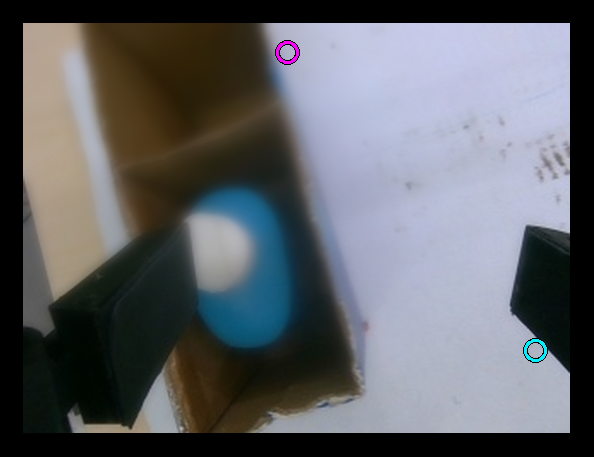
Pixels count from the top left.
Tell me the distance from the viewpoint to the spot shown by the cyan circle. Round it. Roughly 31 centimeters.
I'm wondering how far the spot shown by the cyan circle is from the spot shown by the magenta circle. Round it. Around 36 centimeters, point to point.
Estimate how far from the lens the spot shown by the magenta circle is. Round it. That's 36 centimeters.
